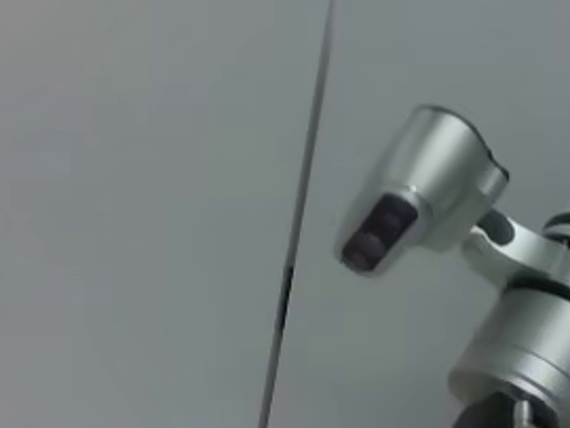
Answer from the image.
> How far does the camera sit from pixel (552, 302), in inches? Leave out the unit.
22.0
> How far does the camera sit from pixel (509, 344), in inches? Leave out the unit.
21.6
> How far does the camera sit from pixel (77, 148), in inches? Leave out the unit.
33.9
